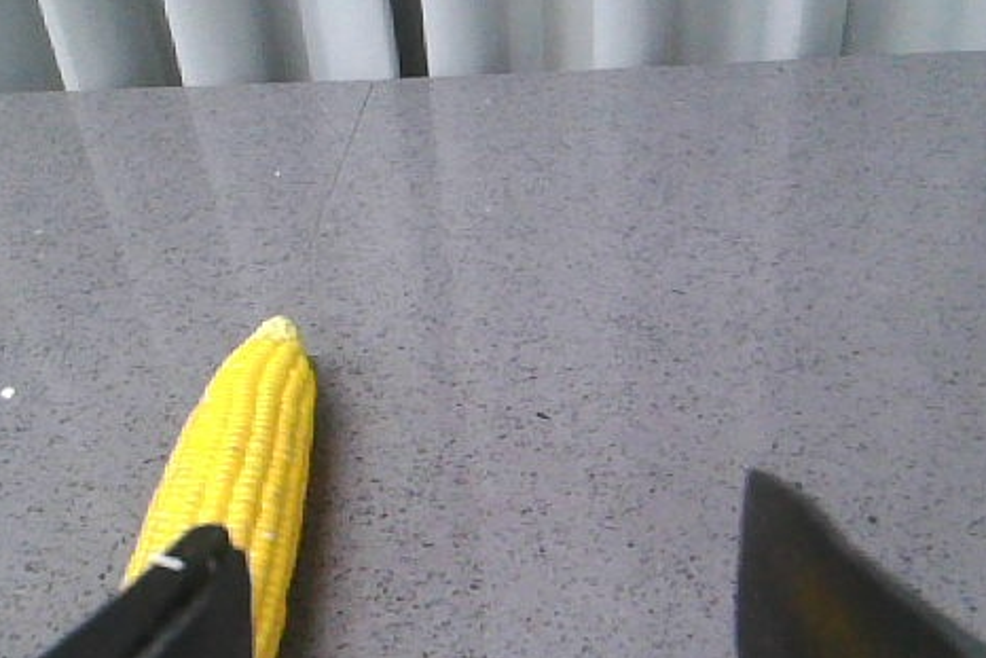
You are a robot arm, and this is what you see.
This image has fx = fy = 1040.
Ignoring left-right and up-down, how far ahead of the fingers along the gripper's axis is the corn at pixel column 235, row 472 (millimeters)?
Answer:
About 196 mm along the axis.
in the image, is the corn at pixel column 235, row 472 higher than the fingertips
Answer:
Yes.
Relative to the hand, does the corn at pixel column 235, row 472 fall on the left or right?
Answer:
My answer: left.
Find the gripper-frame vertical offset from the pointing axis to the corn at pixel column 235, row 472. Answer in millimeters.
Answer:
It's 97 mm down in the gripper's frame.
